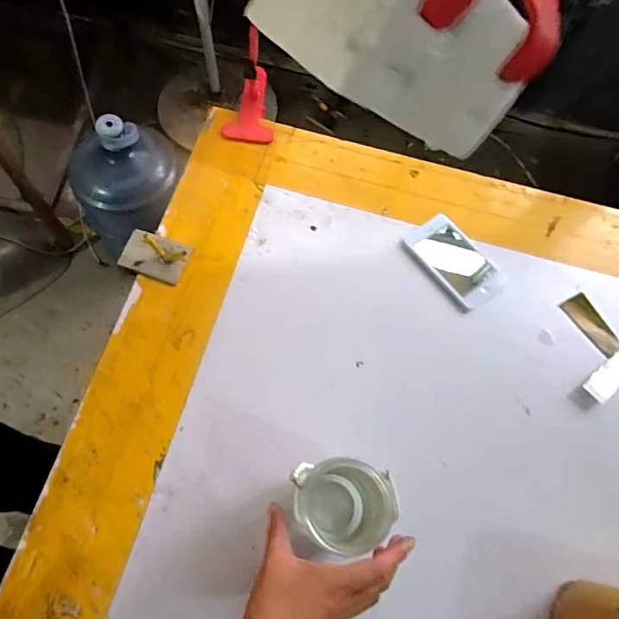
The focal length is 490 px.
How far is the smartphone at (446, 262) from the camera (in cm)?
62.3
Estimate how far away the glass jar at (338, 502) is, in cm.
47.2
